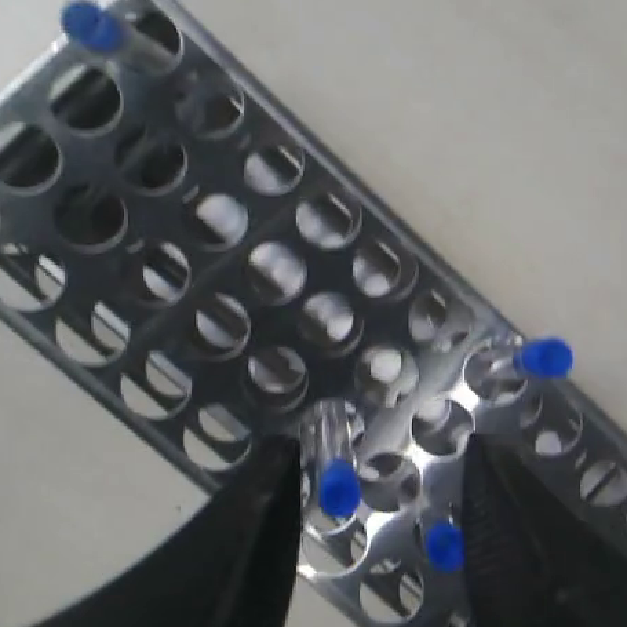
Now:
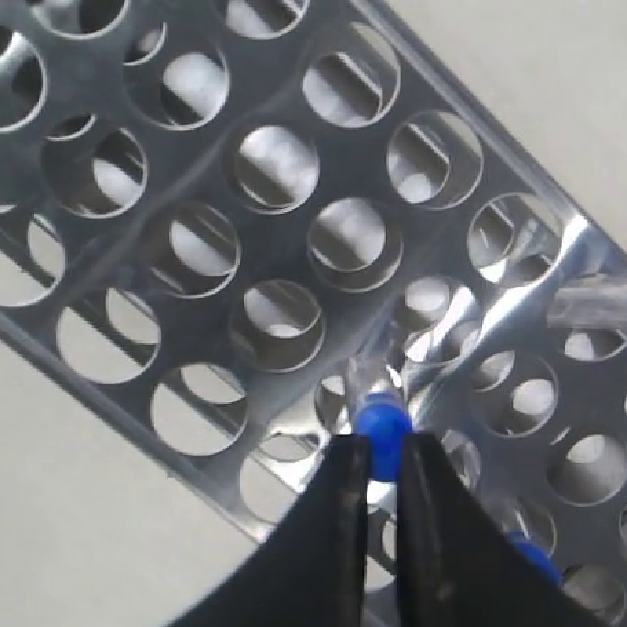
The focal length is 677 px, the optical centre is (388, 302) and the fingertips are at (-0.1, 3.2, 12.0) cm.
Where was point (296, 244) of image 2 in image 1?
[289, 324]
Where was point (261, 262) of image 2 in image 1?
[264, 336]
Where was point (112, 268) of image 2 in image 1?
[162, 339]
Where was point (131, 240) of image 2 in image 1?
[176, 321]
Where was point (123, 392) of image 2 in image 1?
[164, 424]
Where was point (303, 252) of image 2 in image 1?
[294, 330]
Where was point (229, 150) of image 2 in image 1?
[242, 260]
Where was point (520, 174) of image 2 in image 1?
[443, 279]
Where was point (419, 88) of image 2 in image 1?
[375, 224]
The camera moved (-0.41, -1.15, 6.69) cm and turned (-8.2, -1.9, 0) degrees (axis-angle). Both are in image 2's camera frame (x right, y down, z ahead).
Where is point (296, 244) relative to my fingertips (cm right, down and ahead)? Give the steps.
In image 1: (289, 324)
Lens distortion: small, but the parallax is too slight for a reliable depth
Depth by eye ≈ 15.0 cm
Right of the camera = (x - centre x) · depth / focal length = (296 - 388) · 15.0 / 677 = -2.0 cm
Down from the camera = (y - centre y) · depth / focal length = (244 - 302) · 15.0 / 677 = -1.3 cm
From the fingertips = (right, down, depth) - fingertips = (-2.0, -1.3, 15.0) - (-0.1, 3.2, 12.0) = (-1.9, -4.5, 3.0) cm
Between the fingers? no
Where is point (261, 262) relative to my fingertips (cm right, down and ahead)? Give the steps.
In image 1: (264, 336)
Lens distortion: small
With the camera's turn undone = (264, 336) rotated by (8.2, 1.9, 0) degrees = (287, 239)
Disparity in x = 287 - 261 = 26 px
Pixels from centre = 287 - 388 = -101 px
Depth = (focal length · move right - pixels from centre · move ahead) / disparity = (677 · (-0.41) - (-101) · 6.69) / 26 = (-277.57 - (-675.69)) / 26 = 398.12 / 26 = 15.3 cm
Right of the camera = (x - centre x) · depth / focal length = (261 - 388) · 15.3 / 677 = -2.9 cm
Down from the camera = (y - centre y) · depth / focal length = (262 - 302) · 15.3 / 677 = -0.9 cm
From the fingertips = (right, down, depth) - fingertips = (-2.9, -0.9, 15.3) - (-0.1, 3.2, 12.0) = (-2.8, -4.1, 3.3) cm
Between the fingers? no
